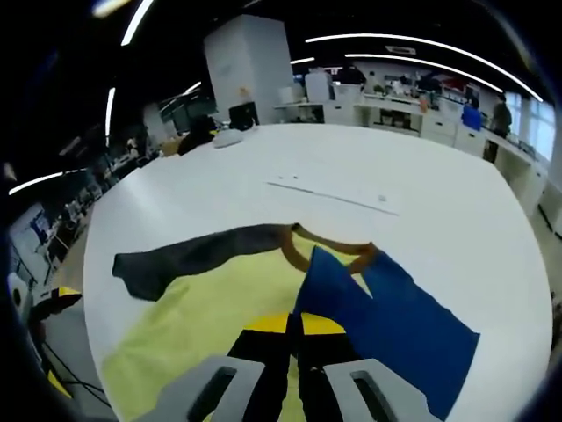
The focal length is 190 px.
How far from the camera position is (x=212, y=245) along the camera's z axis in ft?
0.964

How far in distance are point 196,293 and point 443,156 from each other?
31.64 inches

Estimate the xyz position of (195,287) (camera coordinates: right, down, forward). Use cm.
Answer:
(-13.6, 8.7, 23.4)

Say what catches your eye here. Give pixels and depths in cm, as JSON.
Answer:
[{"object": "garment", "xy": [193, 325], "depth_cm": 19.1}, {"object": "blue sleeve", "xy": [387, 325], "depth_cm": 15.9}]

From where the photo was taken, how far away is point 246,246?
283 millimetres

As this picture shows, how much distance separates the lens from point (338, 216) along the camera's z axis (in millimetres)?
310

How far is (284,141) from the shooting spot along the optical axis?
689 millimetres

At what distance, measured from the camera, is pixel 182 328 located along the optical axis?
18.7cm

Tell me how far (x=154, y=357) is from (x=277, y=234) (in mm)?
267

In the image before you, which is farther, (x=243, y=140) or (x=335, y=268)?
(x=243, y=140)

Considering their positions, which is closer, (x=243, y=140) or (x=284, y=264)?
(x=284, y=264)

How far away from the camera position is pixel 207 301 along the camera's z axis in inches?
8.48

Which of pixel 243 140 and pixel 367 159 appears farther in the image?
pixel 243 140

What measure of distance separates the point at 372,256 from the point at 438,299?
11.2 centimetres

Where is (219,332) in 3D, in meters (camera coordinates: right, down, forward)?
(-0.084, 0.125, 0.184)

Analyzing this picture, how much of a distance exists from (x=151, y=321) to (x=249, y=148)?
0.692 m

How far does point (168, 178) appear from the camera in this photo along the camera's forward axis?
646 millimetres

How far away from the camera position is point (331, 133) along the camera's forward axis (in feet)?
2.361
